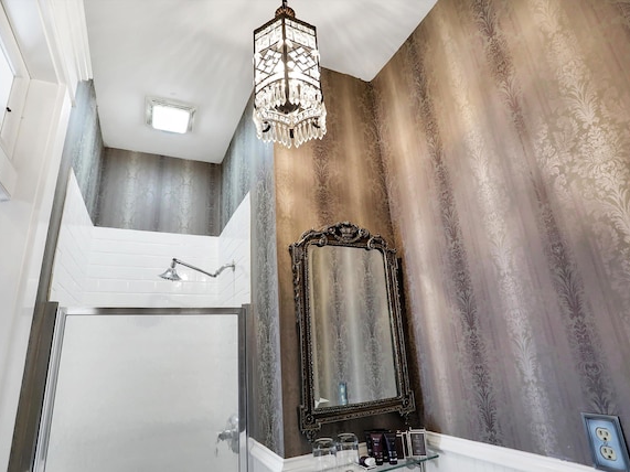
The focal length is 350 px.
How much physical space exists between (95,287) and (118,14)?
5.71ft

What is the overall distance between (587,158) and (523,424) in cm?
88

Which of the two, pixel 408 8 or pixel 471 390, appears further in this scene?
pixel 408 8

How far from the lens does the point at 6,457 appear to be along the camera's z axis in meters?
1.01

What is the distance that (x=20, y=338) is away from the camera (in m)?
1.09

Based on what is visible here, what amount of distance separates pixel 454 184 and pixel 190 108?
1.82m

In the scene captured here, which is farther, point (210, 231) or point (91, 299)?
point (210, 231)

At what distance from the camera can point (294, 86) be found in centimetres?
124

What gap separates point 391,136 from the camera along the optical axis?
1.98 metres

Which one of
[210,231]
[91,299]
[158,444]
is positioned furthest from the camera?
[210,231]

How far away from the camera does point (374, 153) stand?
2.06 meters

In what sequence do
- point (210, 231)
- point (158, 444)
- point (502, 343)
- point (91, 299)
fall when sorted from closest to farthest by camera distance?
point (502, 343) → point (158, 444) → point (91, 299) → point (210, 231)

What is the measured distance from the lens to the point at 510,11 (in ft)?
4.39

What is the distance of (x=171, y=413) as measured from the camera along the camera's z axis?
1.54 metres

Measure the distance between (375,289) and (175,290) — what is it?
1674 mm

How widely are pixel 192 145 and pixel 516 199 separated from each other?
8.10 feet

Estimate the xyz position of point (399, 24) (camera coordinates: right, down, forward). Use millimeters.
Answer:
(446, -1110, 1833)

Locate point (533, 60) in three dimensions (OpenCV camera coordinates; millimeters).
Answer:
(770, -620, 1236)

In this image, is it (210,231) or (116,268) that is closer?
(116,268)

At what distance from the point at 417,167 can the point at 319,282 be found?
0.77 metres

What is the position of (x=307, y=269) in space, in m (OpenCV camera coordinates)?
(-0.04, 0.16, 1.62)

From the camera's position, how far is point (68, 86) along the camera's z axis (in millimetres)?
1390

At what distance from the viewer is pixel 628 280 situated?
0.95 m
